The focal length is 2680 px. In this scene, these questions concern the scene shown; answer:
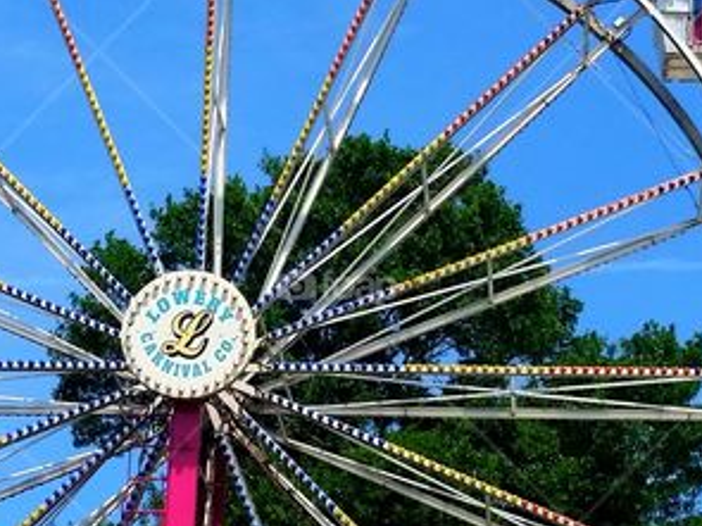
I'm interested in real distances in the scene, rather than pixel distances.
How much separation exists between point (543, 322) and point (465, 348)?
1.34 metres

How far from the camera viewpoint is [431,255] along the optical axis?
43.4 metres

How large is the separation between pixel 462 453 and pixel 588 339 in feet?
13.0

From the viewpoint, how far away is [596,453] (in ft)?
136

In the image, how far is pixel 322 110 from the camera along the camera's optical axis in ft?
83.1

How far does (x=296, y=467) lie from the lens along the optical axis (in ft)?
80.0

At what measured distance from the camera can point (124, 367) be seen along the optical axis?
24432mm

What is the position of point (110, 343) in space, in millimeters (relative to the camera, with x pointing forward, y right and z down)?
(42483, -3816, 1285)

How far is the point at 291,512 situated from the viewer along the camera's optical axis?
128 feet

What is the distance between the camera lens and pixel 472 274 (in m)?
40.9

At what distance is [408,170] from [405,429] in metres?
17.9

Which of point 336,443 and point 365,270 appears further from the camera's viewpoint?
point 336,443

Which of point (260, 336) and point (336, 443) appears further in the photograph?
point (336, 443)

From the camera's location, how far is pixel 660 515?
4247 cm

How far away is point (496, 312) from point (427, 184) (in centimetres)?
1853

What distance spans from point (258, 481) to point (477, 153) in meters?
14.9

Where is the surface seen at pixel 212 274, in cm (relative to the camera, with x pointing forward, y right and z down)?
(2467, -127, 11)

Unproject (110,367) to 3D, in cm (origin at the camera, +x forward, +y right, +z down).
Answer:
(2435, -219, 95)

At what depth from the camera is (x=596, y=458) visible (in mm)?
41370

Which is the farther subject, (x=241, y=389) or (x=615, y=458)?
(x=615, y=458)

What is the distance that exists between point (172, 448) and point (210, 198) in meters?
3.21
